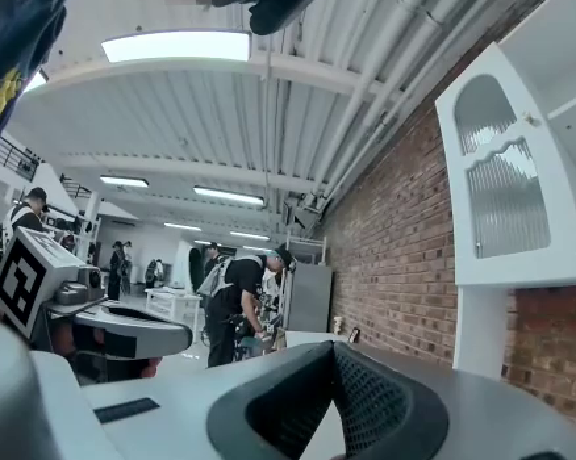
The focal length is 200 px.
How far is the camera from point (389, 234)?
1305 mm

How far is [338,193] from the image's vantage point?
9.739 feet

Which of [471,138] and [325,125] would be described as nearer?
[471,138]

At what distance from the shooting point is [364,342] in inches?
53.39

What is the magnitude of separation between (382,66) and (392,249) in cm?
148.0

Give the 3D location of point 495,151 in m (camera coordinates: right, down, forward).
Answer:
(0.464, -0.200, 0.292)

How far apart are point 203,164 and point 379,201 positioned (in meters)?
2.80

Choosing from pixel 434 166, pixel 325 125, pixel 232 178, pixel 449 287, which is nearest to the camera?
pixel 449 287

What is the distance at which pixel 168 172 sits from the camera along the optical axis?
10.442ft

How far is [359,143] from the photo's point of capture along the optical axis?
5.475 feet

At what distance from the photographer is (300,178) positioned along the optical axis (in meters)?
3.21

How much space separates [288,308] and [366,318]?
1083 millimetres

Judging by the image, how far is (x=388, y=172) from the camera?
1468 millimetres

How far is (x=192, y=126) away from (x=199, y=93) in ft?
1.94

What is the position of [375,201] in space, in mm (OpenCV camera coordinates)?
(765, -263, 1642)

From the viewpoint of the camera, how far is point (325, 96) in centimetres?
169.2

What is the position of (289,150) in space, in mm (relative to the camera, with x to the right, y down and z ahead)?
(2, -1060, 2609)

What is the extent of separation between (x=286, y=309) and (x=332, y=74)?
2.40 m

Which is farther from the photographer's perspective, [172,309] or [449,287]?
[172,309]

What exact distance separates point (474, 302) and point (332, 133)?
7.250 feet

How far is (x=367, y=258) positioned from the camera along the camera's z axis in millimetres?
1615

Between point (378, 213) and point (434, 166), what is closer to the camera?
point (434, 166)

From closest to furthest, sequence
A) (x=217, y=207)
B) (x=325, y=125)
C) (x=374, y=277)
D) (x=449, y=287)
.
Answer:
(x=449, y=287)
(x=374, y=277)
(x=325, y=125)
(x=217, y=207)
